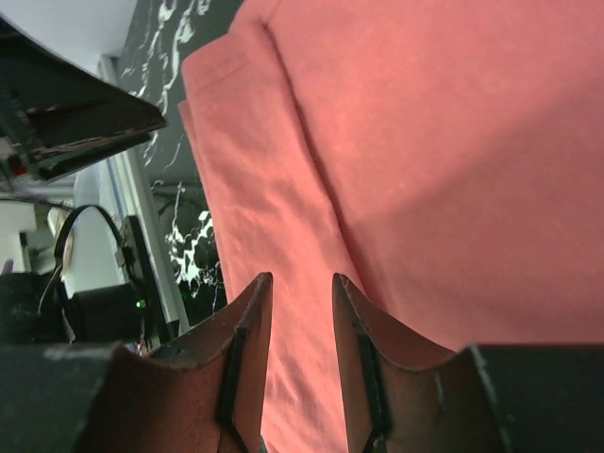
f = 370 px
<question>When listing objects in order starting from the image's right edge, does the metal rail at [162, 257] come after or before the gripper?</question>
<answer>after</answer>
<question>Would at least one of these be false in the camera view: 'the metal rail at [162, 257] is left of the gripper', 'the gripper is right of the metal rail at [162, 257]'?</question>
<answer>no</answer>
